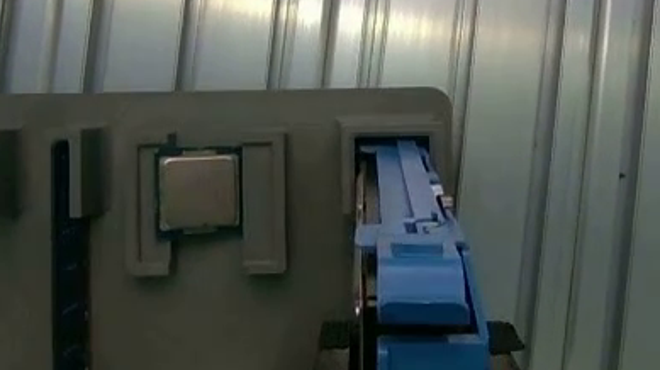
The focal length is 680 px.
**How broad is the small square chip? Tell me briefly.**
About 3 cm.

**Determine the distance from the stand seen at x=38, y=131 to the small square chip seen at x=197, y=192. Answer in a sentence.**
I'd say 7 cm.

